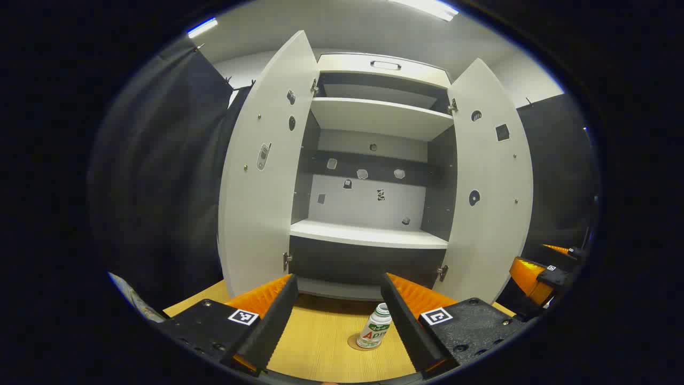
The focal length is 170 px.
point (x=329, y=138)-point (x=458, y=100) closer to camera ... Point (x=458, y=100)
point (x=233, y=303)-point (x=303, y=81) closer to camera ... Point (x=233, y=303)
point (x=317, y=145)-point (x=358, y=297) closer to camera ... Point (x=358, y=297)
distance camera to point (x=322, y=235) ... 0.446 m
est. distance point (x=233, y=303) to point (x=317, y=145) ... 0.725 m
